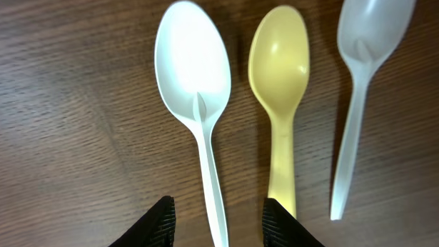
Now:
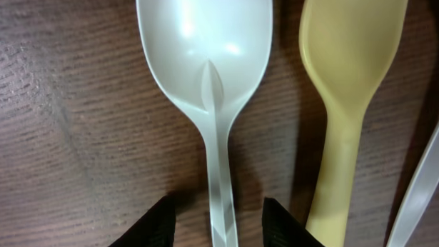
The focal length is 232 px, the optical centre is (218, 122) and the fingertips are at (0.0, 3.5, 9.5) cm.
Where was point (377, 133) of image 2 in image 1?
[311, 130]
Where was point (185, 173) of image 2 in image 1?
[186, 161]
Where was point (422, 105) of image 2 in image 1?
[337, 110]
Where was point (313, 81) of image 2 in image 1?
[259, 100]
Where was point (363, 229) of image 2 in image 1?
[312, 197]
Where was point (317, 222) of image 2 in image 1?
[274, 189]
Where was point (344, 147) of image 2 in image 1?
[283, 140]
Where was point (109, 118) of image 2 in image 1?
[137, 129]
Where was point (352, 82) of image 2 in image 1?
[283, 99]
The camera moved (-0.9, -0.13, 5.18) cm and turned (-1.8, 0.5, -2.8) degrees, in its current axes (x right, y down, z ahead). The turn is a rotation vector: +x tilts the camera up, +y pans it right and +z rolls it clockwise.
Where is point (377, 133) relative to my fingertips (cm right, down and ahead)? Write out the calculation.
In image 1: (311, 130)
Lens distortion: small
Corrected for the turn = (311, 130) rotated by (1.8, -0.5, 2.8) degrees = (308, 127)
Shift in x = 308 − 377 = -69 px
Pixels from centre = 308 − 218 = 90 px
Depth = (focal length × move right − pixels from centre × move ahead) ÷ shift = (232 × (-0.9) − 90 × 5.18) ÷ (-69) = (-208.8 − 466.2) ÷ (-69) = -675 ÷ (-69) = 9.8 cm
Right of the camera = (x − centre x) × depth ÷ focal length = (377 − 218) × 9.8 ÷ 232 = 6.7 cm
Down from the camera = (y − centre y) × depth ÷ focal length = (133 − 122) × 9.8 ÷ 232 = 0.5 cm
Offset = (right, down, depth) − fingertips = (6.7, 0.5, 9.8) − (0.0, 3.5, 9.5) = (6.7, -3.0, 0.3) cm
If I closed now, would that point be between the fingertips? no
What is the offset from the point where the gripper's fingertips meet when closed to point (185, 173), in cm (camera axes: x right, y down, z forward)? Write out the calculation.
In image 1: (186, 161)
Lens distortion: small
Corrected for the turn = (186, 161) rotated by (1.8, -0.5, 2.8) degrees = (182, 152)
Shift in y = 152 − 173 = -21 px
Pixels from centre = 152 − 122 = 30 px
Depth = (focal length × move down − pixels from centre × move ahead) ÷ shift = (232 × (-0.13) − 30 × 5.18) ÷ (-21) = (-30.16 − 155.4) ÷ (-21) = -185.56 ÷ (-21) = 8.8 cm
Right of the camera = (x − centre x) × depth ÷ focal length = (185 − 218) × 8.8 ÷ 232 = -1.3 cm
Down from the camera = (y − centre y) × depth ÷ focal length = (173 − 122) × 8.8 ÷ 232 = 1.9 cm
Offset = (right, down, depth) − fingertips = (-1.3, 1.9, 8.8) − (0.0, 3.5, 9.5) = (-1.3, -1.6, -0.7) cm
If I closed now, would that point be between the fingertips? maybe
